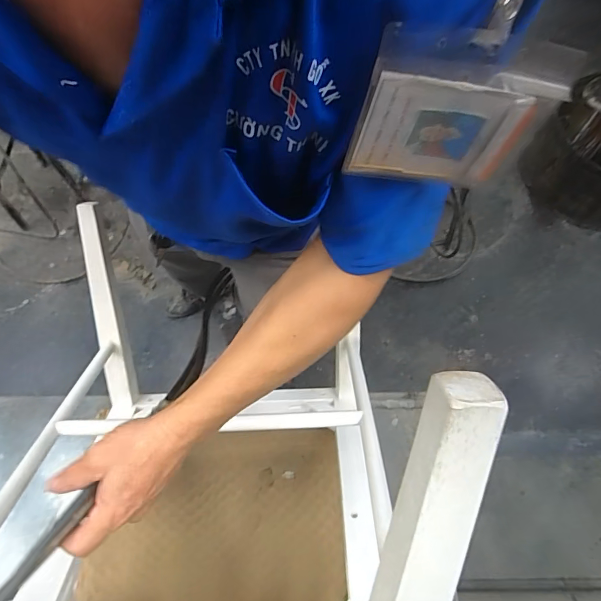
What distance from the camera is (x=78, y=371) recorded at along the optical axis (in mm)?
1260

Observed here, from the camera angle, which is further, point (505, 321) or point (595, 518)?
point (505, 321)

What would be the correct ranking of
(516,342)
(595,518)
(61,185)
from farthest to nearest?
(61,185), (516,342), (595,518)

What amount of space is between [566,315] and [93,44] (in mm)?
1572

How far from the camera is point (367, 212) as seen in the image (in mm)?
283

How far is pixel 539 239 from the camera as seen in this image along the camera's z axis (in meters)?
1.49

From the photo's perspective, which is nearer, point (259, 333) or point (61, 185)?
point (259, 333)

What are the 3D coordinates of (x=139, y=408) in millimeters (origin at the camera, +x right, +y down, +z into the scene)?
(-319, 215, 792)

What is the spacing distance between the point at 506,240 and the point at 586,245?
291 millimetres

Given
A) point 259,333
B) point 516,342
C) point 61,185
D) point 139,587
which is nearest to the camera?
point 259,333

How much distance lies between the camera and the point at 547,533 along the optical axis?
1.11m

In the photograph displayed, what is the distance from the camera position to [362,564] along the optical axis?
0.48 meters

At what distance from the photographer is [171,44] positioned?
0.19 m

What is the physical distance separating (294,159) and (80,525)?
346mm

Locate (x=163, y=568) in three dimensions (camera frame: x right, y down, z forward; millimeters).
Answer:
(-241, 472, 702)

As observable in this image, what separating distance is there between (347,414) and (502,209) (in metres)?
1.35

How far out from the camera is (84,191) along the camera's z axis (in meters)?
1.35

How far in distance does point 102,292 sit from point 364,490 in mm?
544

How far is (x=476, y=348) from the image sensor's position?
52.00 inches

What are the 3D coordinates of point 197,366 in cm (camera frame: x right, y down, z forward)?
(-14.3, 9.2, 55.5)

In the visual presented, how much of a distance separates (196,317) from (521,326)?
1122mm

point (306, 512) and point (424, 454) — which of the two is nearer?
point (424, 454)

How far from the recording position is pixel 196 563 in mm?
708
